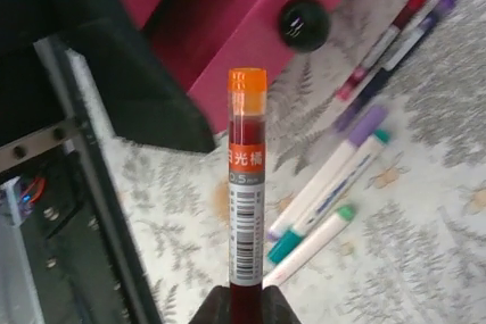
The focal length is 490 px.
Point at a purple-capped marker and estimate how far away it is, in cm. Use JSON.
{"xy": [293, 213], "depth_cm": 36.2}
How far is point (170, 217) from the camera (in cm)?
44.7
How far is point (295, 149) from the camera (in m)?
0.380
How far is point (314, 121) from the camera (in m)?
0.373
